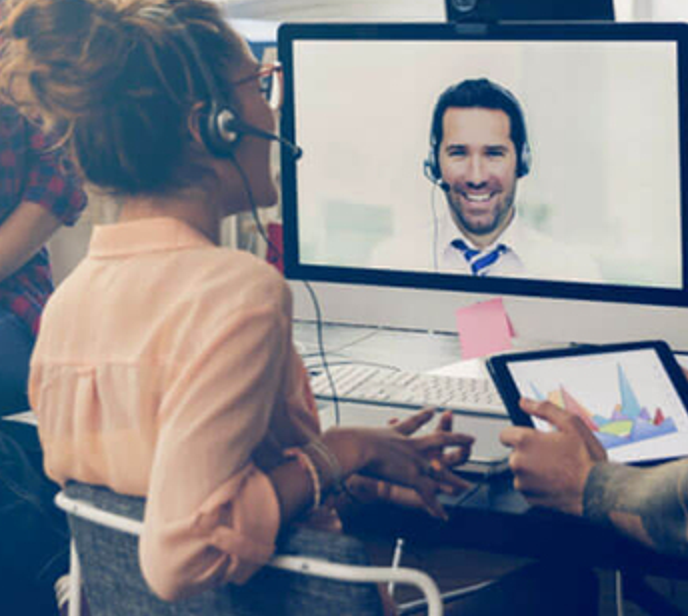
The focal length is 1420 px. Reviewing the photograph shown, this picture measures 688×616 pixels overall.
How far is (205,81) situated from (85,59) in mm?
117

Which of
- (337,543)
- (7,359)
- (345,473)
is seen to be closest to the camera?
(337,543)

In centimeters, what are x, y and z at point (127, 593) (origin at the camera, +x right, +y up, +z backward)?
(-20, -26, -132)

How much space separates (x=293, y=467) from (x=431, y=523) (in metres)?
0.19

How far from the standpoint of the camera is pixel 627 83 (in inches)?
67.4

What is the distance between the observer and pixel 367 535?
4.87 ft

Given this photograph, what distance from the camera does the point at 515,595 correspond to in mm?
1443

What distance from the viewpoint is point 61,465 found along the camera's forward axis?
1355 mm

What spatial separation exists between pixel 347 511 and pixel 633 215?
55 cm

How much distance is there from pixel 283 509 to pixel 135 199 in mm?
340

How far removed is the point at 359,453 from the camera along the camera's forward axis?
1.41m

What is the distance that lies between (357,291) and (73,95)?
26.7 inches

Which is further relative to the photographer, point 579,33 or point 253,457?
point 579,33

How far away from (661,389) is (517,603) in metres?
0.28

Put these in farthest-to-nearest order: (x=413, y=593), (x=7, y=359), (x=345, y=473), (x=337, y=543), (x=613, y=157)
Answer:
(x=413, y=593), (x=7, y=359), (x=613, y=157), (x=345, y=473), (x=337, y=543)

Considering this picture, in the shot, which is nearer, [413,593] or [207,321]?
[207,321]

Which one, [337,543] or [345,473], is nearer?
[337,543]

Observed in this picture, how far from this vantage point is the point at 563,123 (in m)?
1.76

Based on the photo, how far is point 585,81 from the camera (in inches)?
68.5

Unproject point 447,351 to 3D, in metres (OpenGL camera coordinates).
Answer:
(0.15, -0.06, -2.07)

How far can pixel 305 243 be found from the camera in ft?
6.47

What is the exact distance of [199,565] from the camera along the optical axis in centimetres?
119

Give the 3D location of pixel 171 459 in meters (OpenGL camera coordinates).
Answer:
(-0.14, -0.13, -1.21)
